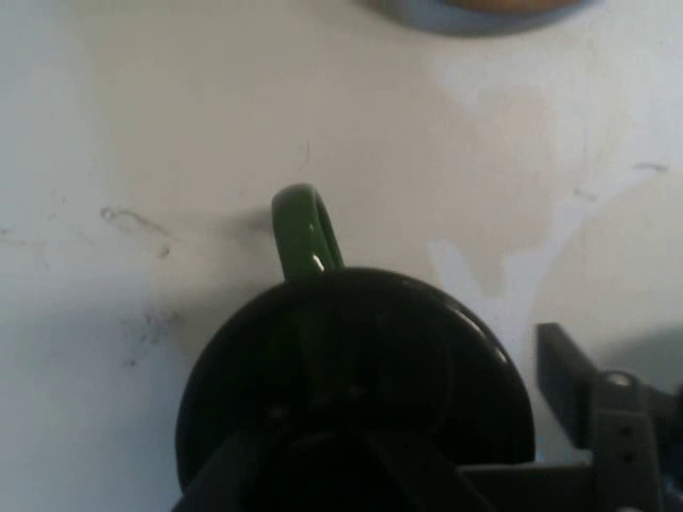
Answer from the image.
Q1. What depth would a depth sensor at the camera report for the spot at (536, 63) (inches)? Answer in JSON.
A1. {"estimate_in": 8.2}

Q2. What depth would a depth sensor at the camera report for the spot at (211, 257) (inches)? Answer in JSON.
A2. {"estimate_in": 8.5}

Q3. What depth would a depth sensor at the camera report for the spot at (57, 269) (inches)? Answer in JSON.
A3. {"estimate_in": 8.5}

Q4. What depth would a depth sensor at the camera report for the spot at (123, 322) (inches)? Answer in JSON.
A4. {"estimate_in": 8.5}

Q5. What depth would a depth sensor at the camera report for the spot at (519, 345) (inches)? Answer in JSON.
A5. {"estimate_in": 8.5}

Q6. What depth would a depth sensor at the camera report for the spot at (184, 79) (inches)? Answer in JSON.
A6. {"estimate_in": 8.3}

